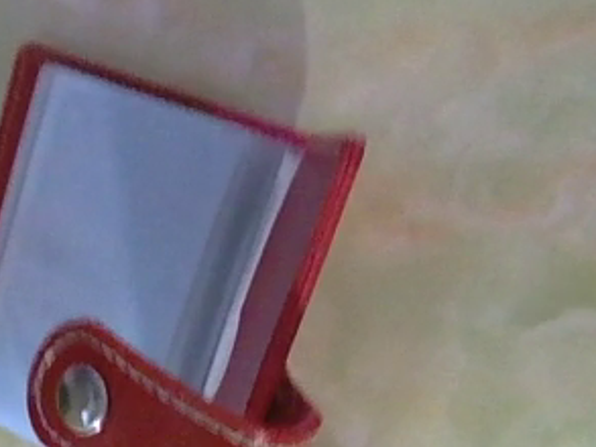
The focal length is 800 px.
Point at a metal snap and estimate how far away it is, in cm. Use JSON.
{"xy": [82, 391], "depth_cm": 11.6}
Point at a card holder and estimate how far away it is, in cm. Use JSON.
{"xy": [153, 224], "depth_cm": 19.2}
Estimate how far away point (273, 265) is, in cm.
16.8
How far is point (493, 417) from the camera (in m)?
0.17
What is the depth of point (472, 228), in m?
0.17
